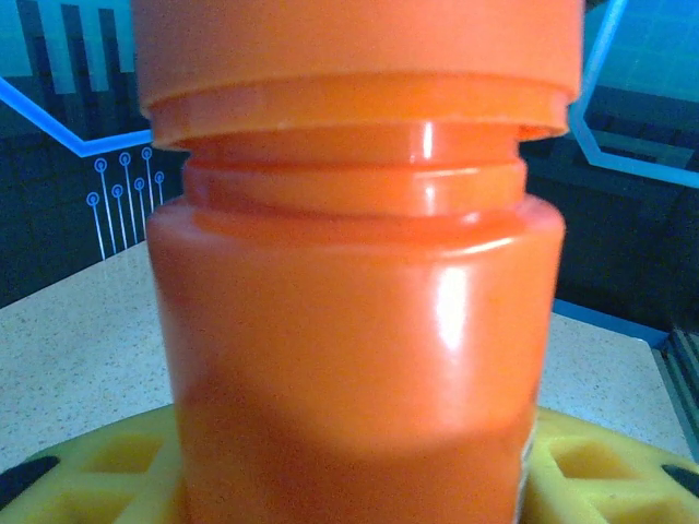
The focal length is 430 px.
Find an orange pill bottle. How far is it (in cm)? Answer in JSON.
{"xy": [356, 349], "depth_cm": 4.7}
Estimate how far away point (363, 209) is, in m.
0.047
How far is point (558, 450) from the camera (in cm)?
6.6
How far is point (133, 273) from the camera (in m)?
0.545
